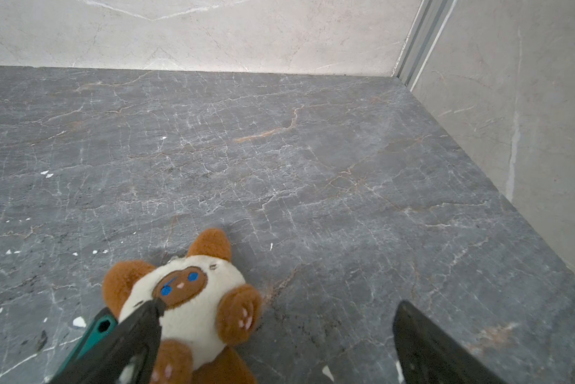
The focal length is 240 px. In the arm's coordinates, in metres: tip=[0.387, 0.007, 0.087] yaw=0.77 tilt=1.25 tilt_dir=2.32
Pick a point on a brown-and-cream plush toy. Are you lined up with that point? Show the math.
Brown-and-cream plush toy: pixel (213, 305)
Where the gripper would land if lowered vertically: (276, 356)
Gap right in the image ≈ -0.037 m
Gap up in the image ≈ 0.014 m
Image right, in the arm's axes = (cos(yaw), sin(yaw)) = (cos(0.77), sin(0.77)) = (0.718, 0.696)
Image up, in the arm's axes = (-sin(yaw), cos(yaw)) = (-0.696, 0.718)
Move = gap right × image right + gap up × image up = -0.037 × (0.718, 0.696) + 0.014 × (-0.696, 0.718) = (-0.036, -0.016) m
Goal = tip + move = (0.387, 0.007) + (-0.036, -0.016) = (0.351, -0.009) m
Distance to move = √((-0.036)² + (-0.016)²) = 0.039 m
Lined up (within 0.02 m)? 0.039 ≥ 0.02, so no
